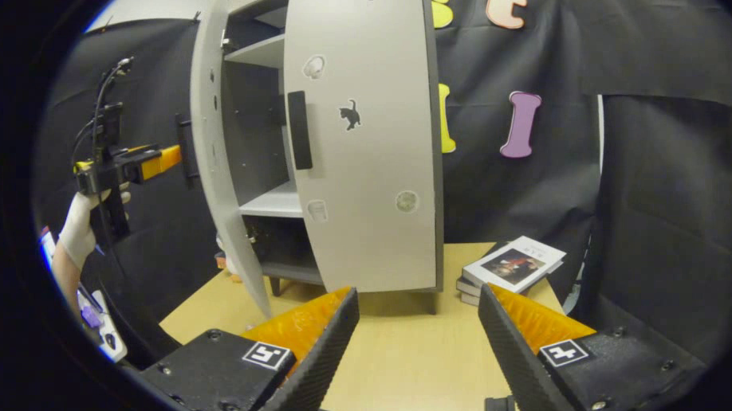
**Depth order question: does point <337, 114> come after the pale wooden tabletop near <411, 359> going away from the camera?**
no

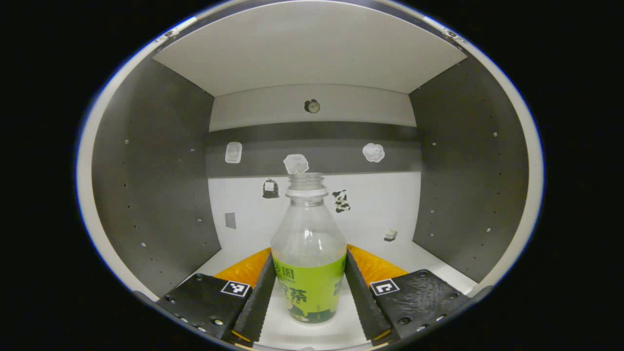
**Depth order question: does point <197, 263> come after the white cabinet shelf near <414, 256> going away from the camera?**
no

